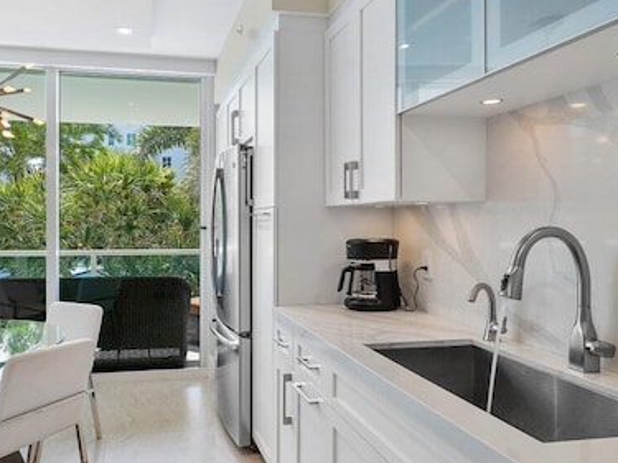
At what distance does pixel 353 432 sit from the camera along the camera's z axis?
159 centimetres

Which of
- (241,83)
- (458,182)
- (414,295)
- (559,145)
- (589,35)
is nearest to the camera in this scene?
(589,35)

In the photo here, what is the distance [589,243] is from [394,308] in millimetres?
994

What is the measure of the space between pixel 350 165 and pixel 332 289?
64 cm

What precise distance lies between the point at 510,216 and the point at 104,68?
350cm

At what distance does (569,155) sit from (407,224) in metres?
0.97

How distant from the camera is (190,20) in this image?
363 centimetres

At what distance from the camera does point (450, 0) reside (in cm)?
168

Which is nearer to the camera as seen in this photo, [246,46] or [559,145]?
[559,145]

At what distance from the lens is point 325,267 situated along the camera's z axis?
8.65 ft

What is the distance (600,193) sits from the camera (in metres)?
1.61

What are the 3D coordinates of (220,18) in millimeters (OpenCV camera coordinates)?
(-626, -1475, 3607)

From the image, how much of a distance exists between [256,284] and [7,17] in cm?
239

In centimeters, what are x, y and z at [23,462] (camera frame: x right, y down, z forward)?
(-147, 120, 255)

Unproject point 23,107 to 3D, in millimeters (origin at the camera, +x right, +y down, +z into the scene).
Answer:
(-2417, -1051, 4178)

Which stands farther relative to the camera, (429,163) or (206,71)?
(206,71)

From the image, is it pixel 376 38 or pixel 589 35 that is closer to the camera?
pixel 589 35

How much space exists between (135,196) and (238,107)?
163cm

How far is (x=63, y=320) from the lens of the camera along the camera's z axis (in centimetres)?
315

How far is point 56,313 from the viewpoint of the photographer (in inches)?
126

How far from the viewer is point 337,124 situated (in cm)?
254

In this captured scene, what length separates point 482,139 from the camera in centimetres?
212

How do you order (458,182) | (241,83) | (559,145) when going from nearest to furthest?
1. (559,145)
2. (458,182)
3. (241,83)
